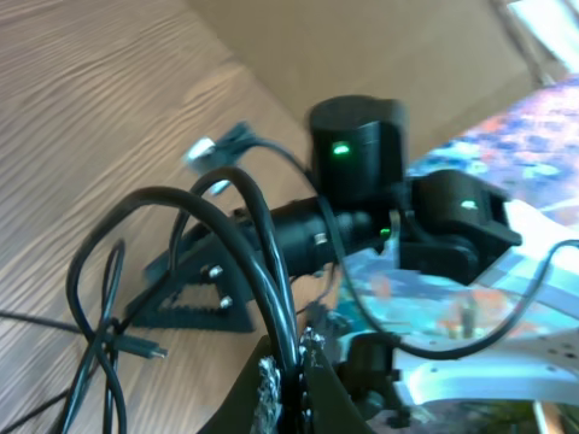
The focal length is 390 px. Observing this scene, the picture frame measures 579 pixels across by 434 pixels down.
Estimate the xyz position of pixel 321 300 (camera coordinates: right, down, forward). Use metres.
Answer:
(0.055, 0.143, 0.670)

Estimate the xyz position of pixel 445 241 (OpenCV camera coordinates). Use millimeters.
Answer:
(112, 18, 278)

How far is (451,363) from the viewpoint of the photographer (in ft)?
1.346

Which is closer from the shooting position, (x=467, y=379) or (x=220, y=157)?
(x=220, y=157)

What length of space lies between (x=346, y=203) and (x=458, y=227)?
0.081 m

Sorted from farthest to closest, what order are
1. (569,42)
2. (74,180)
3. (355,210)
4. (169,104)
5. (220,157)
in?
(569,42) > (169,104) > (74,180) > (355,210) > (220,157)

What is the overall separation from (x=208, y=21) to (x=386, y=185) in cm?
68.0

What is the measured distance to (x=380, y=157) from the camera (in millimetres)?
273

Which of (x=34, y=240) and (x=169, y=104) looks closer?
(x=34, y=240)

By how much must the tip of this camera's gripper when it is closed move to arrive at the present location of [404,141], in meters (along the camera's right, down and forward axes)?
(0.079, -0.086, 0.175)

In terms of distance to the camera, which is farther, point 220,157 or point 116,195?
point 116,195

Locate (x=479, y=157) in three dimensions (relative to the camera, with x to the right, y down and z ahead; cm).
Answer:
(41.5, -13.0, 84.6)

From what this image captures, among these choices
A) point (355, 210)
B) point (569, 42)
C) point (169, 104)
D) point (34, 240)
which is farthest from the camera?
point (569, 42)

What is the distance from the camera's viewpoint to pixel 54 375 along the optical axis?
0.358 metres

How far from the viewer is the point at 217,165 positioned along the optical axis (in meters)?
0.281

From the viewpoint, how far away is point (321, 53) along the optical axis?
2.561 ft

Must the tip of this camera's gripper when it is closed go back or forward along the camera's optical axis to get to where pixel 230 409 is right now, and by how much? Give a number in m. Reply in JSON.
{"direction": "back", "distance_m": 0.034}

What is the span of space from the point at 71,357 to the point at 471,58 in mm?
772

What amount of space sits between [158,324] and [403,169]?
0.642 feet

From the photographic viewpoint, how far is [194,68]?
0.709m

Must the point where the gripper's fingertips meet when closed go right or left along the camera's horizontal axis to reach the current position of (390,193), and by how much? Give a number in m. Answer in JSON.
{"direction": "right", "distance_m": 0.074}

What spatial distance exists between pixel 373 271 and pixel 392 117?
0.937 metres

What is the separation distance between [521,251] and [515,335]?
18.7 centimetres

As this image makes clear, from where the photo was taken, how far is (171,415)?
41.5 cm

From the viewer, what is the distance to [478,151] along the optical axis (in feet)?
2.757

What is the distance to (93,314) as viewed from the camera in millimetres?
405

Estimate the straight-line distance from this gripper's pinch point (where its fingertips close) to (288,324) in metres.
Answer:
0.017
